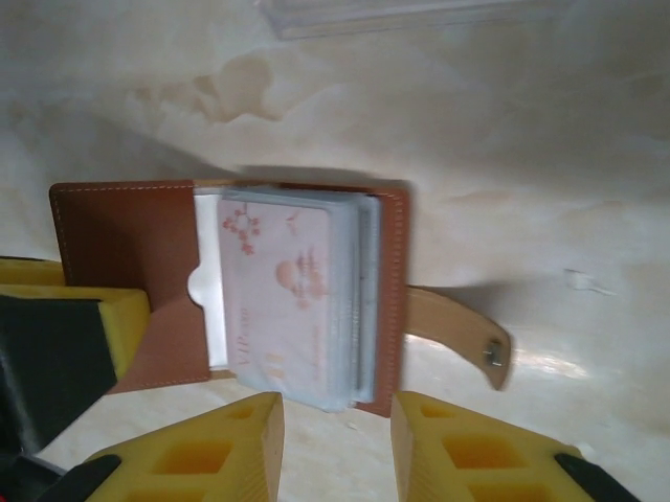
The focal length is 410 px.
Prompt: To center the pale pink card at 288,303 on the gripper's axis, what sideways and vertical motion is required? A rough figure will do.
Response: 1 inch left, 1 inch down

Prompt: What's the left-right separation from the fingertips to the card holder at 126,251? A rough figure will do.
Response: 4 inches left

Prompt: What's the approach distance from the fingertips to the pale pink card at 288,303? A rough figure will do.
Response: approximately 3 inches

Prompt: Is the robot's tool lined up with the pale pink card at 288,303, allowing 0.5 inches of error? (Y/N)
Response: N

